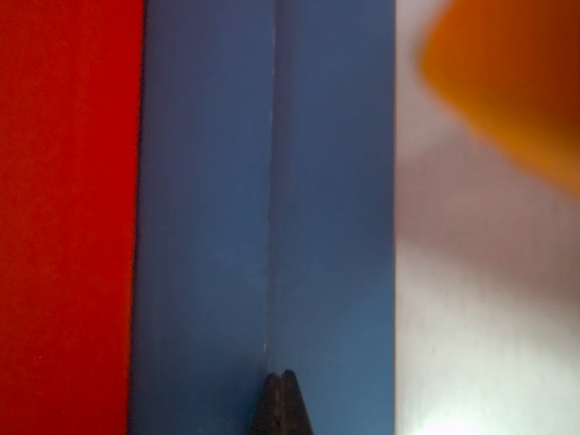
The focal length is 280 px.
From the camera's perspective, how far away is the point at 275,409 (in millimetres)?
74

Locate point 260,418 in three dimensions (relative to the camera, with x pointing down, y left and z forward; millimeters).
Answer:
(49, 8, 71)

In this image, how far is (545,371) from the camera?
9.9cm

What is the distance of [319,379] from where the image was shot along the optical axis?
0.11 meters

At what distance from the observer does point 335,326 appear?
0.12 metres

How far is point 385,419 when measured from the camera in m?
0.14

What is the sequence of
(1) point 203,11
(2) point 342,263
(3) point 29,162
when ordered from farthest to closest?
(2) point 342,263
(1) point 203,11
(3) point 29,162

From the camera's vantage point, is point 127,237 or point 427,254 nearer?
point 127,237

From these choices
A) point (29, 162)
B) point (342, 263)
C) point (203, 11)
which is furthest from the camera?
point (342, 263)

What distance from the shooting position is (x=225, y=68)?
8.6cm

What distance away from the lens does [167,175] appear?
0.247 feet

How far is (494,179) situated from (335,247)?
2.70 inches

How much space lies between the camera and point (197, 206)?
80 mm

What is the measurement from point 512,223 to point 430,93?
67 mm

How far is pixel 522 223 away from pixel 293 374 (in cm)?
10.0

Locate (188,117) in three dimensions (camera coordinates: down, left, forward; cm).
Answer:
(-2.6, 2.8, 7.9)

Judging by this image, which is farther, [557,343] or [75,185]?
[557,343]

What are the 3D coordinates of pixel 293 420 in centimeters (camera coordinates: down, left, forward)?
(4.9, -0.1, 7.0)

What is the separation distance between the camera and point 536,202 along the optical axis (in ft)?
0.34

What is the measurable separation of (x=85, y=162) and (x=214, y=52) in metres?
0.05

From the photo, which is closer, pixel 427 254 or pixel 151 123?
pixel 151 123

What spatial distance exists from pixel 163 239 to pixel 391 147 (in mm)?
121
